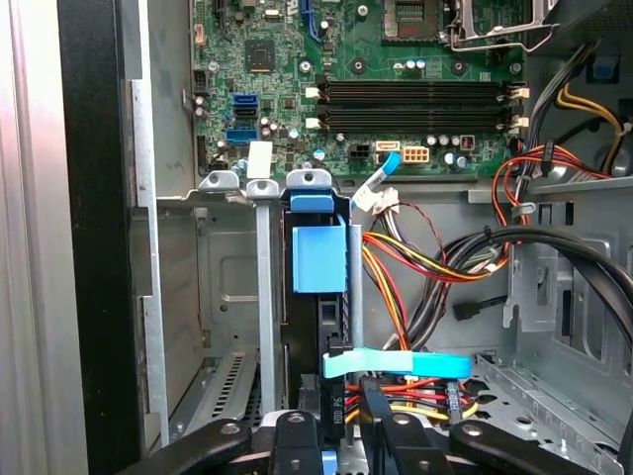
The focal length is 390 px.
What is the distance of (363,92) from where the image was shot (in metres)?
0.281

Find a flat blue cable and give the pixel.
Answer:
[396,365]

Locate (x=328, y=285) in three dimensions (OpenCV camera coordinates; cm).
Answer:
(0.5, 1.7, 15.4)

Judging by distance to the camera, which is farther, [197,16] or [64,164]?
[64,164]

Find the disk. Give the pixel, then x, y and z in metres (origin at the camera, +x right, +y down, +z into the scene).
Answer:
[331,340], at (0.006, 0.040, 0.158)

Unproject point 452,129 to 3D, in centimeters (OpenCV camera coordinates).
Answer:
(10.0, -8.3, 28.6)

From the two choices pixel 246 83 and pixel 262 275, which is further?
pixel 246 83

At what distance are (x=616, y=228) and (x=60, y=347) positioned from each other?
0.390 meters

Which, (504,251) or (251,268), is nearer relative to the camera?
(504,251)

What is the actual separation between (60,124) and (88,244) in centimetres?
22.1

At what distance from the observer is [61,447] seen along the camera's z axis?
0.313 meters

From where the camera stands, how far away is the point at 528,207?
0.871ft

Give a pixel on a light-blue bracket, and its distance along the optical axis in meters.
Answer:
(317, 256), 0.153 meters

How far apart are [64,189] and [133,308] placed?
0.715 ft

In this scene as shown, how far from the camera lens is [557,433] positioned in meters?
0.209

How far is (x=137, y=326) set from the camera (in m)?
0.139

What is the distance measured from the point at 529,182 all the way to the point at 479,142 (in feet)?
0.154

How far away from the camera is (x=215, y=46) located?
0.911ft

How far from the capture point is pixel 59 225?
0.300m

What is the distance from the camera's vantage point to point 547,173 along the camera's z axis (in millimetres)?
258
